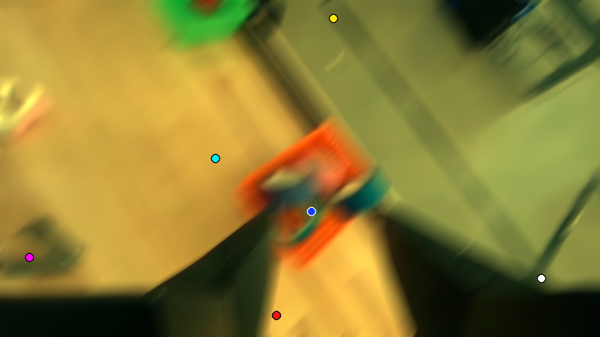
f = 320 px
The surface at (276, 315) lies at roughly 353 millimetres from the camera.
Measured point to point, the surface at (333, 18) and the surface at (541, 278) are 1917 millimetres apart.
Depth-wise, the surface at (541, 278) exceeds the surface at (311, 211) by 1364 millimetres.
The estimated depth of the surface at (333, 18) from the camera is 1939 millimetres.
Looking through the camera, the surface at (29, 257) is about 292 millimetres away.
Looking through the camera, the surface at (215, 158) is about 399 millimetres away.
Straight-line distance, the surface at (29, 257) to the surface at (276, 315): 247 millimetres.
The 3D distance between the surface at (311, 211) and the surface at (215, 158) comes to 139 millimetres.
